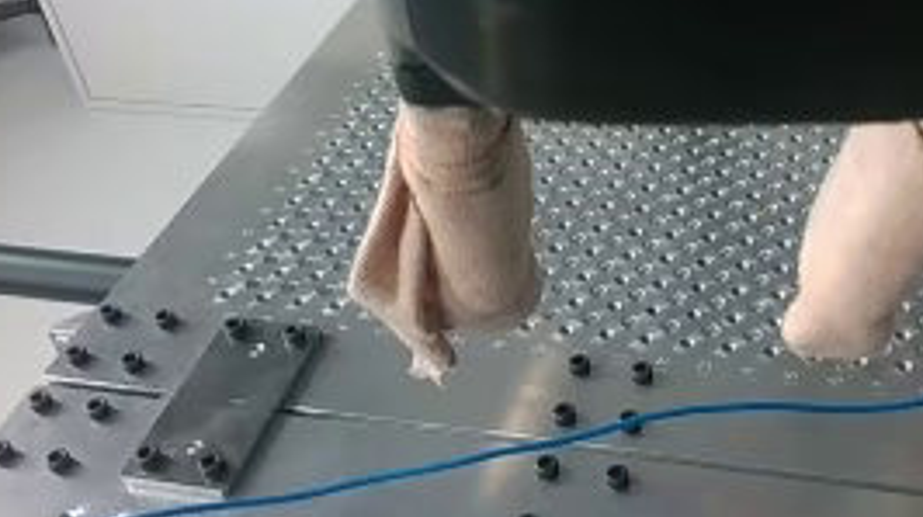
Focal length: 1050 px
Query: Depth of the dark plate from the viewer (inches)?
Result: Estimated at 18.9 inches.
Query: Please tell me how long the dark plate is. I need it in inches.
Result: 3.9 inches or so.
